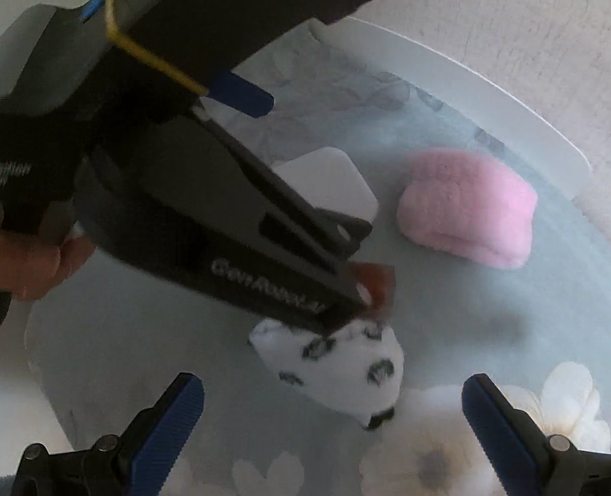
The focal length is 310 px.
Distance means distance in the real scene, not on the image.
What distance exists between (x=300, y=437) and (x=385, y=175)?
15.0cm

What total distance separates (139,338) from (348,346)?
13.3cm

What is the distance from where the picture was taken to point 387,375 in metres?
0.12

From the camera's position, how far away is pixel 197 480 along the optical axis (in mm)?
126

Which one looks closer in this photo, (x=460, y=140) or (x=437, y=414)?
(x=437, y=414)

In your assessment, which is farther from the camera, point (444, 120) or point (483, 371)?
point (444, 120)

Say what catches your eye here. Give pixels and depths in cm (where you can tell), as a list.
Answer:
- white case (331,180): 17.4 cm
- tube (374,281)
- spotted plush (346,366): 11.6 cm
- blue-grey flowered cloth (432,472): 11.5 cm

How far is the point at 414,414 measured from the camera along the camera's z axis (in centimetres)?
12.7

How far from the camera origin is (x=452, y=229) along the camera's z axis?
0.14 m

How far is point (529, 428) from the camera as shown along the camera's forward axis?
5.8 cm

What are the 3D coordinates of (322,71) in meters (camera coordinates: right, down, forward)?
(0.010, -0.137, 0.211)

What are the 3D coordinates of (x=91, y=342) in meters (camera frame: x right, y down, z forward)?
(-0.149, 0.059, 0.168)

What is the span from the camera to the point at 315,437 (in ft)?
0.43

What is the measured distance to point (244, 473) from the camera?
126 millimetres

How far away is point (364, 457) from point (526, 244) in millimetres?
138

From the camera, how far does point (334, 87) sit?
0.666ft

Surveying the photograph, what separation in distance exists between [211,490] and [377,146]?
0.22 m
